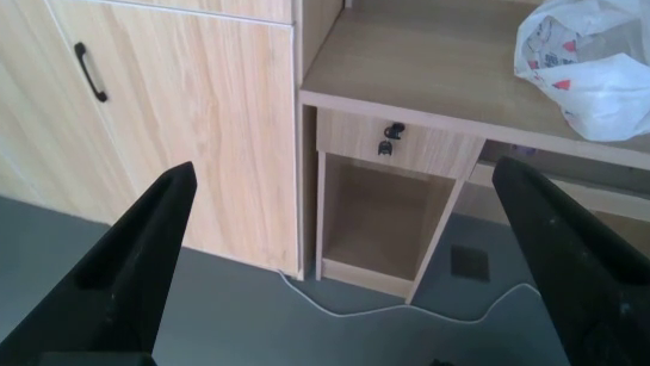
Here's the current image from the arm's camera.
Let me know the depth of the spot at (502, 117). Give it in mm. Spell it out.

Six hundred fifty millimetres.

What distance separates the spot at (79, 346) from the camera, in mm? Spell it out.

Sixty-eight millimetres.

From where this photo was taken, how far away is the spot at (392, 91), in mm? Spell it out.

Six hundred seventy-nine millimetres.

